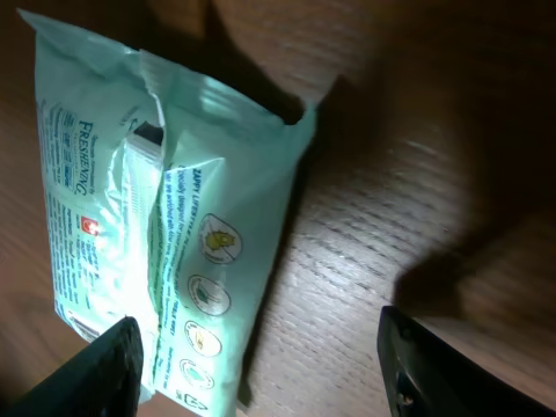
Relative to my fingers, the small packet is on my left.
